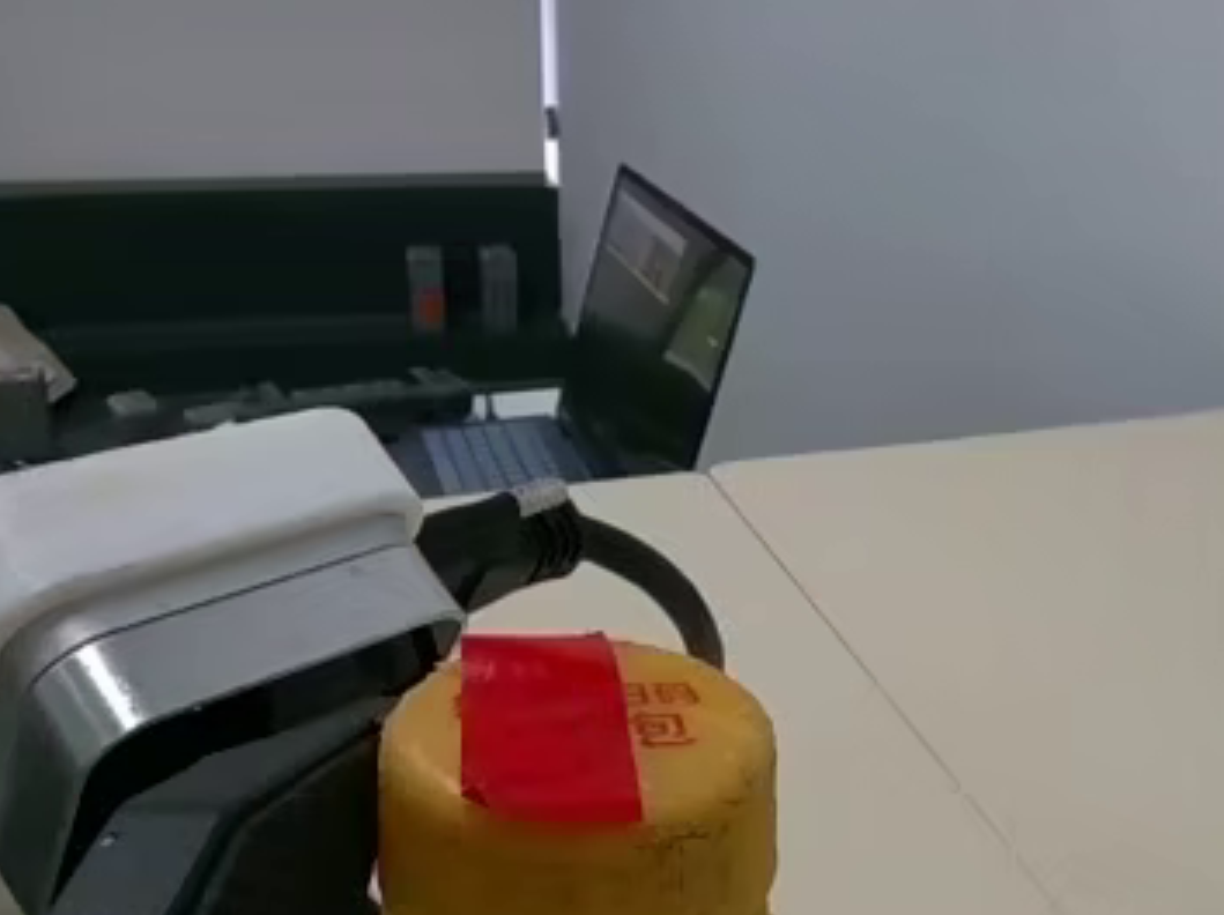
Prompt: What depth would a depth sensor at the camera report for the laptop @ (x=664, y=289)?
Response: The depth is 93.4 cm.

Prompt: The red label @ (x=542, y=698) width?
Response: I'd say 1.1 cm.

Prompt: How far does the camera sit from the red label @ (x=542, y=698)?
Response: It's roughly 9.2 cm from the lens.

